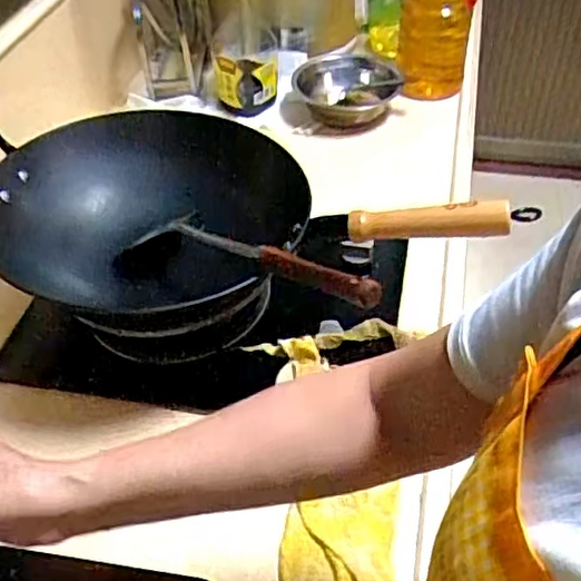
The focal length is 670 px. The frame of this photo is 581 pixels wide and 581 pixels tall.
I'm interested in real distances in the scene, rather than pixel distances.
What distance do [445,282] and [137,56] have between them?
2.785 ft

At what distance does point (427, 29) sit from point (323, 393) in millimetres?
856

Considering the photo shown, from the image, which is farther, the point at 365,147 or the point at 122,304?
the point at 365,147

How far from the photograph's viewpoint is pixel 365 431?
16.02 inches

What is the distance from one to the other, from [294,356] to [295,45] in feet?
2.462

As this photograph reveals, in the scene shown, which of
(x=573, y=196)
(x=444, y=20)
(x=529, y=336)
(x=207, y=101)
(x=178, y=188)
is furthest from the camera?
(x=573, y=196)

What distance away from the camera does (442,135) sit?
122.4cm

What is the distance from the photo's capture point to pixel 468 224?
2.044 ft

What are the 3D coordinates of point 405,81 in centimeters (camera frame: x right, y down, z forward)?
(18.9, -34.3, 111.7)

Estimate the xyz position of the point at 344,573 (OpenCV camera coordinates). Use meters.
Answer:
(0.046, 0.244, 0.572)

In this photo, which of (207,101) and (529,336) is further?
(207,101)

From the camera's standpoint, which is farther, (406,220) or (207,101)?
(207,101)

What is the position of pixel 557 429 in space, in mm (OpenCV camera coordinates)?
(97, 51, 243)

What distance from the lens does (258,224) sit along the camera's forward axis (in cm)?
80.8

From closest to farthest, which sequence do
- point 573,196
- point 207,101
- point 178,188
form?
point 178,188 < point 207,101 < point 573,196

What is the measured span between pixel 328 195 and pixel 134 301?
584 mm

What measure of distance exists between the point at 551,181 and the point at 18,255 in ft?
6.623

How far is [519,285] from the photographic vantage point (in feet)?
1.078

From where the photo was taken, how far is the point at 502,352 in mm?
329

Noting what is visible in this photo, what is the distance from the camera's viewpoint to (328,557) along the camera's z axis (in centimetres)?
58.4

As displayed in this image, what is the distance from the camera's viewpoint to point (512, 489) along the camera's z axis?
238 millimetres

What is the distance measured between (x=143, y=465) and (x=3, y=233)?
1.267ft

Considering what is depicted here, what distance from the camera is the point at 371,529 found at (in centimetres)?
60.2
